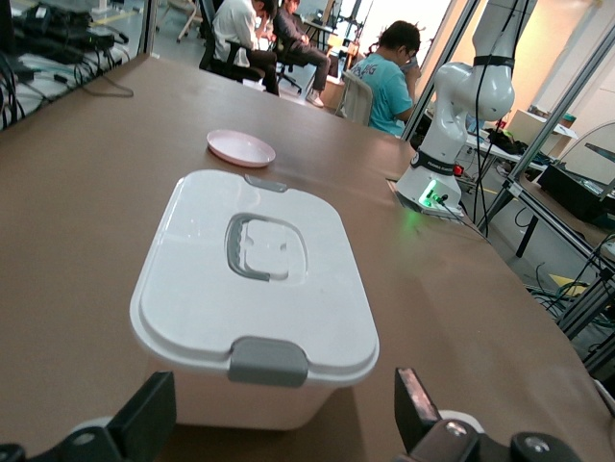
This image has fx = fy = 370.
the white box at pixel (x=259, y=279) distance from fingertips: 22 centimetres.
